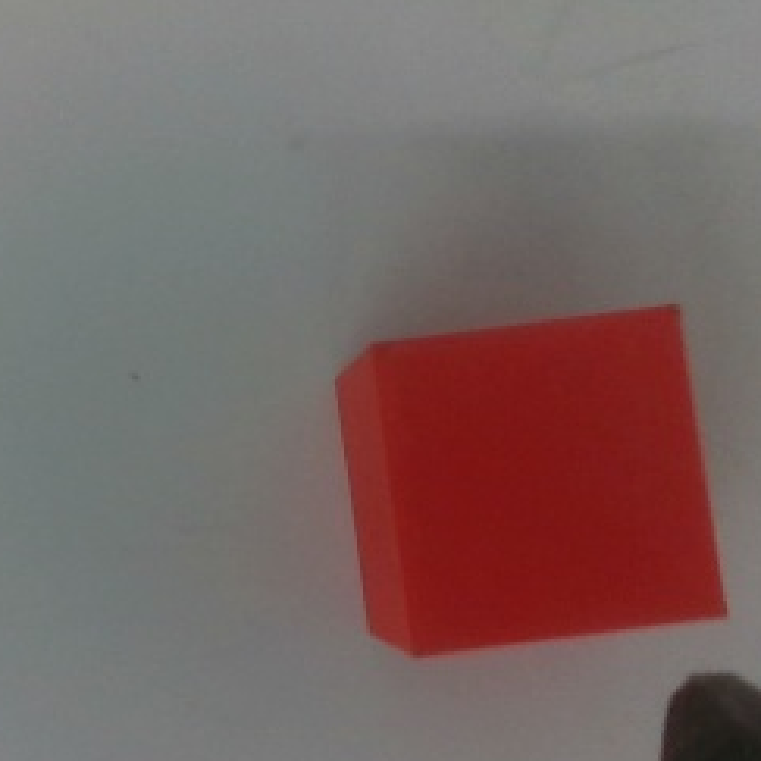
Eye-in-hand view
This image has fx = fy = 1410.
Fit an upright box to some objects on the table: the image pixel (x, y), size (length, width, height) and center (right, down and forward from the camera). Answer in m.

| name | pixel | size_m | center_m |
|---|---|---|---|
| red cube | [543, 480] | [0.052, 0.049, 0.055] | [0.021, 0.020, 0.252] |

